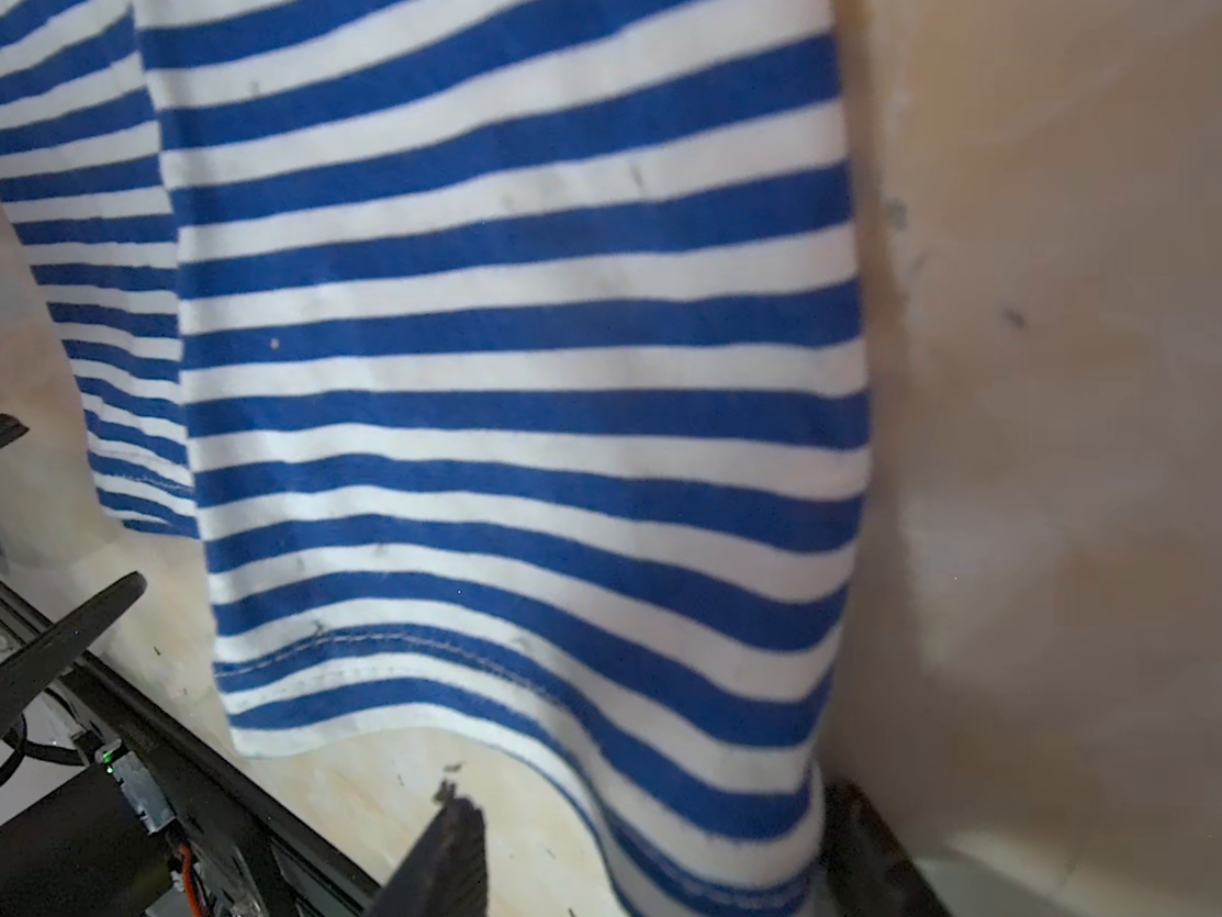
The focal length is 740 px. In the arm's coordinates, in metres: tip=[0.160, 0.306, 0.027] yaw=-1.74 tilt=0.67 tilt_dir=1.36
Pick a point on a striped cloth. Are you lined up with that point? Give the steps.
Striped cloth: at (395, 74)
Spot straight below the gripper: (640, 832)
Offset right in the picture ≈ -0.035 m
Offset up in the picture ≈ 0.082 m
Picture right, in the arm's axes = (cos(yaw), sin(yaw)) = (cos(-1.74), sin(-1.74)) = (-0.168, -0.986)
Picture up, in the arm's axes = (-sin(yaw), cos(yaw)) = (0.986, -0.168)
Move = offset right × picture right + offset up × picture up = -0.035 × (-0.168, -0.986) + 0.082 × (0.986, -0.168) = (0.087, 0.021) m
Target = tip + move = (0.160, 0.306) + (0.087, 0.021) = (0.247, 0.327) m
Length of the move = √(0.087² + 0.021²) = 0.089 m
Lined up (within 0.02 m)? 0.089 ≥ 0.02, so no
